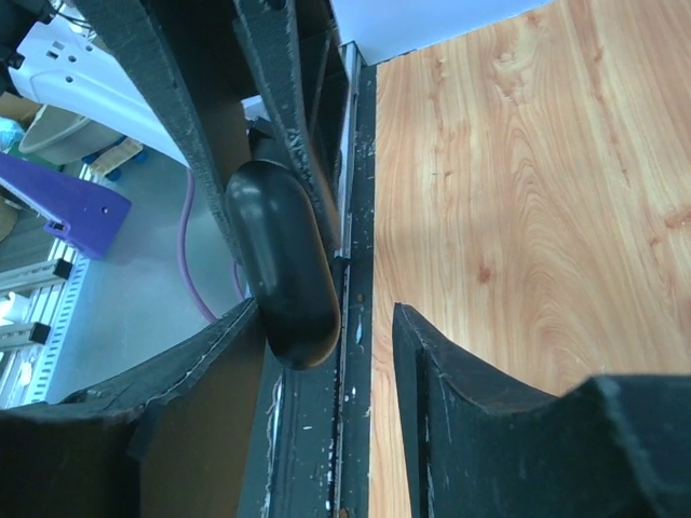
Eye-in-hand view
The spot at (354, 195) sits 22.1 in from the camera.
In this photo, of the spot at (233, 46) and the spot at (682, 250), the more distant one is the spot at (682, 250).
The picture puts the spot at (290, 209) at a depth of 5.2 in.
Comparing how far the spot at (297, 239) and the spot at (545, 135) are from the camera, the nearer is the spot at (297, 239).
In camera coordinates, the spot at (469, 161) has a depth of 19.9 in.
